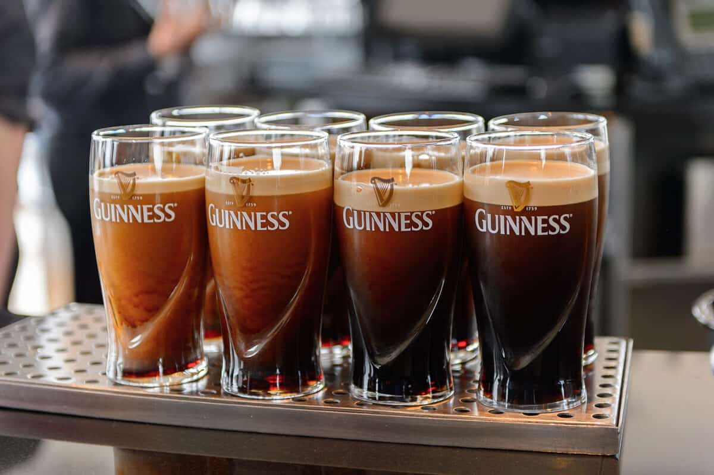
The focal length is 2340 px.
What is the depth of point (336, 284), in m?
1.748
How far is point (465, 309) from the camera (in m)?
1.737
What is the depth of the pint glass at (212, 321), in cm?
178.1
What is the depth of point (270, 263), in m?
1.640
